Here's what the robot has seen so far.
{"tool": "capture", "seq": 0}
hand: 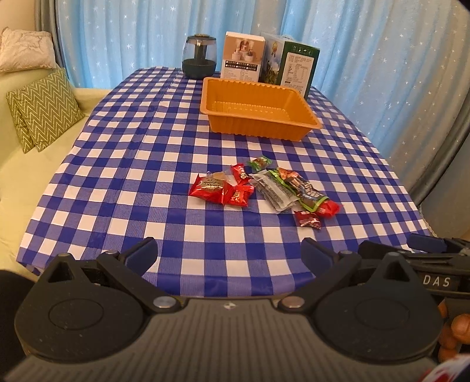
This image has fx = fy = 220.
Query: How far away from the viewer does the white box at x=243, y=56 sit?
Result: The z-distance from the camera to the white box at x=243, y=56 is 64.9 centimeters.
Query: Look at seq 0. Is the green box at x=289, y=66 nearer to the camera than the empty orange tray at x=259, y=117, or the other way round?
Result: Comparing the empty orange tray at x=259, y=117 and the green box at x=289, y=66, the smaller distance from the camera belongs to the empty orange tray.
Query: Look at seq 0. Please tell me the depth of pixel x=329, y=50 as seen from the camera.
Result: The z-distance from the camera to pixel x=329, y=50 is 76.6 centimeters.
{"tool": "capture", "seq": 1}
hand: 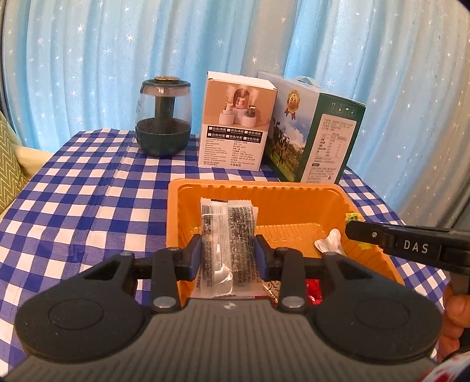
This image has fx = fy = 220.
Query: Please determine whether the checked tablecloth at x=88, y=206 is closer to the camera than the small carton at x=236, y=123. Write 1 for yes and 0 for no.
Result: 1
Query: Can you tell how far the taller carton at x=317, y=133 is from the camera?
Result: From the viewpoint of this photo, the taller carton at x=317, y=133 is 36.0 centimeters away.
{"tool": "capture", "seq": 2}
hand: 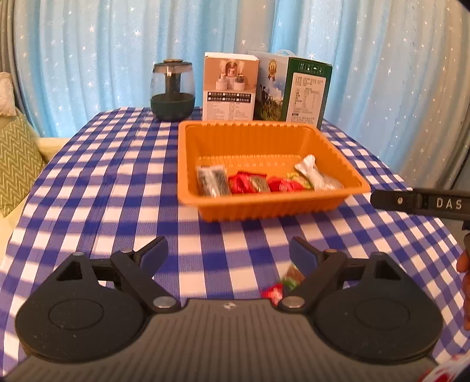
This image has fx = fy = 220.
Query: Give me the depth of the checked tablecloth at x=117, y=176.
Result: The depth of the checked tablecloth at x=117, y=176 is 35.0 centimeters.
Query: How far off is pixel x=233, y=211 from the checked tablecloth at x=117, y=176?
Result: The direct distance between the checked tablecloth at x=117, y=176 and pixel x=233, y=211 works out to 21.7 centimeters.
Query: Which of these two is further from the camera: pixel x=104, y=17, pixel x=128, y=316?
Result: Checking pixel x=104, y=17 against pixel x=128, y=316, the farther from the camera turns out to be pixel x=104, y=17.
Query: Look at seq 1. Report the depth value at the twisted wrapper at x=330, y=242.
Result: The estimated depth of the twisted wrapper at x=330, y=242 from the camera is 29.2 centimeters.
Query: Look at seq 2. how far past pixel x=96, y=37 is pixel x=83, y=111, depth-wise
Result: The depth gap between pixel x=96, y=37 and the farther pixel x=83, y=111 is 22.8 centimeters.
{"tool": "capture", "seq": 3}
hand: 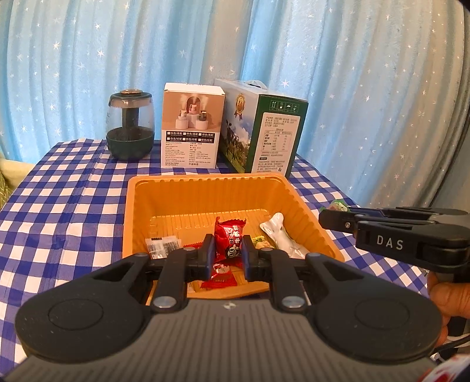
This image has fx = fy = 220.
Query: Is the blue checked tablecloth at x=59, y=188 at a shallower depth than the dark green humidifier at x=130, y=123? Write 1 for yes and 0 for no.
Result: 1
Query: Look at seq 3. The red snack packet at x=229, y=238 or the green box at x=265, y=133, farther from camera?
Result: Checking the red snack packet at x=229, y=238 against the green box at x=265, y=133, the farther from the camera turns out to be the green box.
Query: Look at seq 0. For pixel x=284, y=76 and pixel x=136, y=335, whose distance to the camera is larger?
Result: Ranking pixel x=284, y=76 and pixel x=136, y=335 by depth, the farther comes out as pixel x=284, y=76.
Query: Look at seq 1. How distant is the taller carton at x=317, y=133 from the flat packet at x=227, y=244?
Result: The actual distance between the flat packet at x=227, y=244 and the taller carton at x=317, y=133 is close to 29.7 centimeters.
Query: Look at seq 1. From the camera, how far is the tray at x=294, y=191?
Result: The range from the camera to the tray at x=294, y=191 is 31.7 centimeters.
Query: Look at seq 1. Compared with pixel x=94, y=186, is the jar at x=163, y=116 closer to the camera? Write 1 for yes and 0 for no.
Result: 0
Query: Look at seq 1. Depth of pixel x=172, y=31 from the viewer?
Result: Pixel x=172, y=31 sits 53.9 centimeters from the camera.
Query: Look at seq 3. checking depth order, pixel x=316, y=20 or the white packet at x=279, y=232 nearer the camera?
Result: Between pixel x=316, y=20 and the white packet at x=279, y=232, the one closer to the camera is the white packet at x=279, y=232.
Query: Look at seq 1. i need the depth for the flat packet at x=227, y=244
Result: Looking through the camera, the flat packet at x=227, y=244 is about 14.8 centimeters away.
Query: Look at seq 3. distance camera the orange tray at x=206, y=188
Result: The depth of the orange tray at x=206, y=188 is 36.4 centimeters.
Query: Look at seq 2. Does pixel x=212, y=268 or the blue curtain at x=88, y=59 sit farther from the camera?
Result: Comparing how far pixel x=212, y=268 and the blue curtain at x=88, y=59 are from the camera, the farther is the blue curtain at x=88, y=59.
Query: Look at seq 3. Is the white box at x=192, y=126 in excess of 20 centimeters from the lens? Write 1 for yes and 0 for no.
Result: 1
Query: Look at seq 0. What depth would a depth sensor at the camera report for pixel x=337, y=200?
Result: Looking through the camera, pixel x=337, y=200 is about 38.4 centimeters away.
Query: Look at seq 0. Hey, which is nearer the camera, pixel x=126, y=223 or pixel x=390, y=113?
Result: Comparing pixel x=126, y=223 with pixel x=390, y=113, the nearer to the camera is pixel x=126, y=223.
